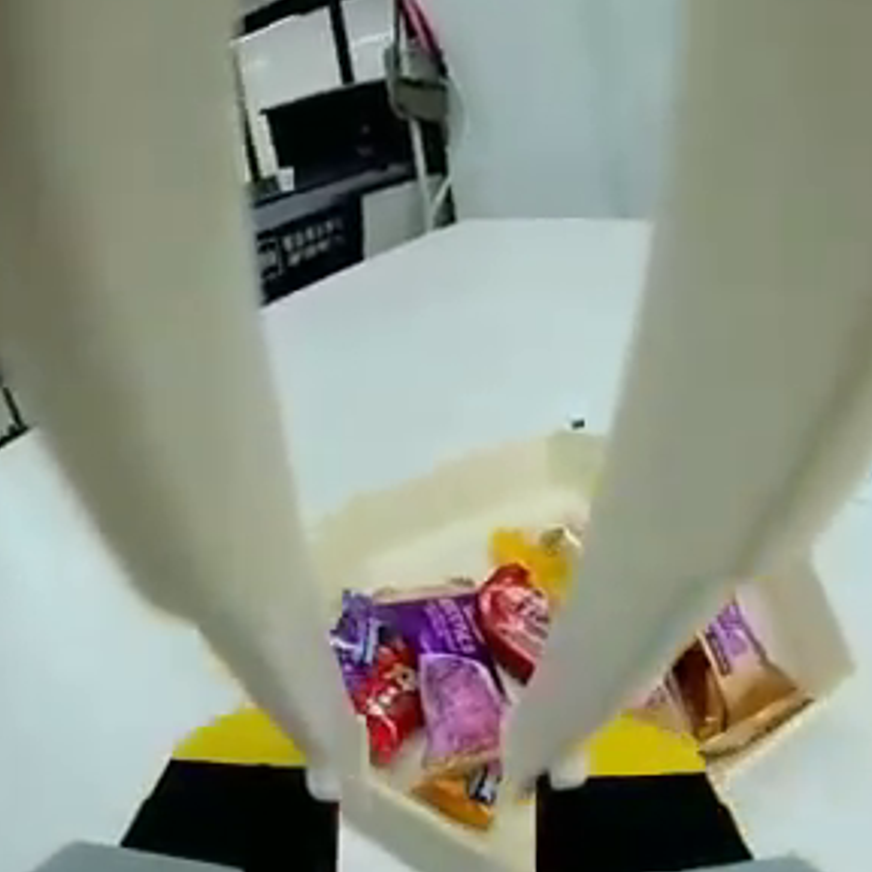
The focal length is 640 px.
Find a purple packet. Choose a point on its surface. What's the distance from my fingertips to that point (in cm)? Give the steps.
Where the fingertips would meet: pixel (480, 680), depth ~ 12.8 cm
Purple packet: pixel (461, 697), depth ~ 18.6 cm
Ahead = object depth - fingertip depth = 18.6 - 12.8 = 5.8 cm
Right of the fingertips ~ -0.1 cm
Down from the fingertips ~ 3.2 cm
Distance = sqrt(ahead**2 + right**2 + down**2) = sqrt(5.8**2 + (-0.1)**2 + 3.2**2) = 6.6 cm
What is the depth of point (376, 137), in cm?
255.1
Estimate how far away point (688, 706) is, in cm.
17.0
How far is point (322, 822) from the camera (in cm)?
7.1
